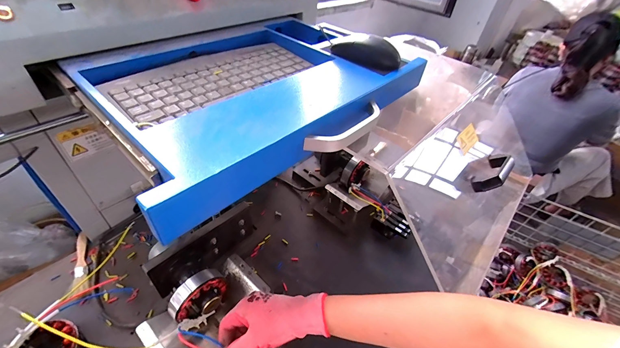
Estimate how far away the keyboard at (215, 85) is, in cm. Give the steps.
Endpoints: (116, 107), (297, 56)
Real size ~ 27.8 cm
Size in pixels = sqrt((297 - 116)**2 + (107 - 56)**2) = 188 px
Focal length ~ 280 px
Distance = focal length * real size / size in pixels = 280 * 27.8 / 188 = 41.4 cm
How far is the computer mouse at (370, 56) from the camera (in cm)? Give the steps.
Endpoints: (333, 40), (400, 65)
Real size ~ 11.6 cm
Size in pixels = sqrt((400 - 333)**2 + (65 - 40)**2) = 72 px
Distance = focal length * real size / size in pixels = 280 * 11.6 / 72 = 45.1 cm
